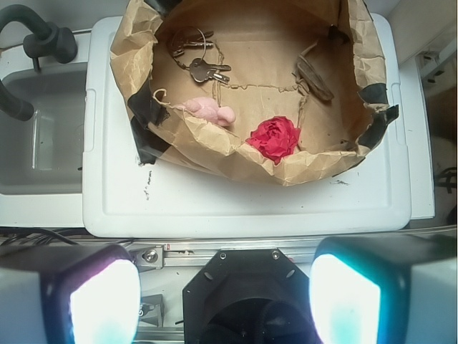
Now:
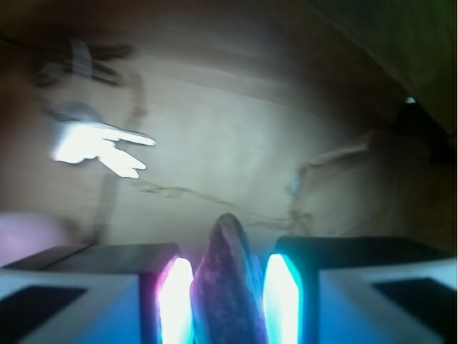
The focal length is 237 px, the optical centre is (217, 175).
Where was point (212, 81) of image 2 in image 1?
[235, 35]
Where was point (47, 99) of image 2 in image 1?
[164, 62]
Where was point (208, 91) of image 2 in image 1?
[235, 39]
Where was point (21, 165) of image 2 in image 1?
[162, 92]
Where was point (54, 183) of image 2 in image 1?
[181, 94]
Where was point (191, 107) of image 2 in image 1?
[230, 47]
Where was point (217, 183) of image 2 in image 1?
[251, 74]
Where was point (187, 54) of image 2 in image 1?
[220, 27]
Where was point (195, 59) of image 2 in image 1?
[224, 28]
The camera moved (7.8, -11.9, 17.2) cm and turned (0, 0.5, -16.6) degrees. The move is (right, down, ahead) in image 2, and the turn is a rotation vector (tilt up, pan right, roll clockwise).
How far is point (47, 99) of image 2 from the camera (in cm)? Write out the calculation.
In image 1: (164, 62)
Lens distortion: too large to triangulate
Depth ≈ 13.9 cm
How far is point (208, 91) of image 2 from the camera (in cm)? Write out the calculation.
In image 1: (235, 39)
Lens distortion: small
Without the rotation = (235, 39) rotated by (0, -0.5, 16.6) degrees = (271, 50)
Shift in x = 271 - 208 = 63 px
Pixels from centre = 271 - 217 = 54 px
Depth = (focal length * move right - pixels from centre * move ahead) / shift = (237 * 7.8 - 54 * 17.2) / 63 = (1848.6 - 928.8) / 63 = 919.8 / 63 = 14.6 cm
